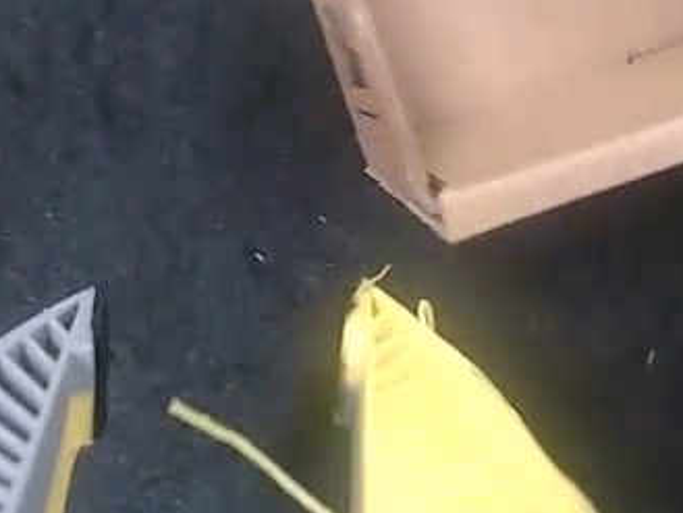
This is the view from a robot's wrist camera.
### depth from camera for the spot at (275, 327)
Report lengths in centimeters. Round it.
Close to 18 cm.

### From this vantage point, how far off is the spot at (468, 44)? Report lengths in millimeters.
Roughly 176 mm.

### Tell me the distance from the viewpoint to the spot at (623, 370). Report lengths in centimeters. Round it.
It's about 19 cm away.

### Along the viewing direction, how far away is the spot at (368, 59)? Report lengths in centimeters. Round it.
It's 13 cm away.

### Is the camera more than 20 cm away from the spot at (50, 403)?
No.

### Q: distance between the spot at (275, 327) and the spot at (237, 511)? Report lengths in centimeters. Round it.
roughly 4 cm

